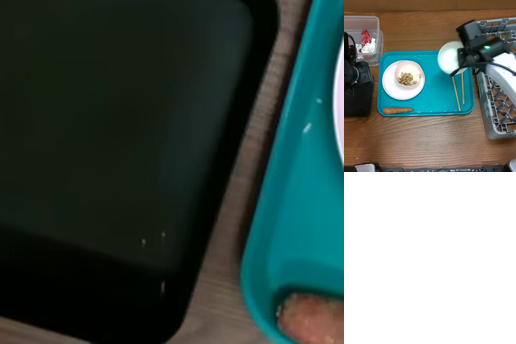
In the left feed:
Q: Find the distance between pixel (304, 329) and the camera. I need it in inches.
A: I'd say 11.0in.
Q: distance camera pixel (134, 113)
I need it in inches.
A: I'd estimate 11.8in.
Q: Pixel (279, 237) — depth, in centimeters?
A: 30.0cm from the camera.
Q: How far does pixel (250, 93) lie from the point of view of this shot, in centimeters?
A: 28.7cm.
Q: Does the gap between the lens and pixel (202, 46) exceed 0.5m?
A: No.
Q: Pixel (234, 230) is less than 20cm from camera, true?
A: No.
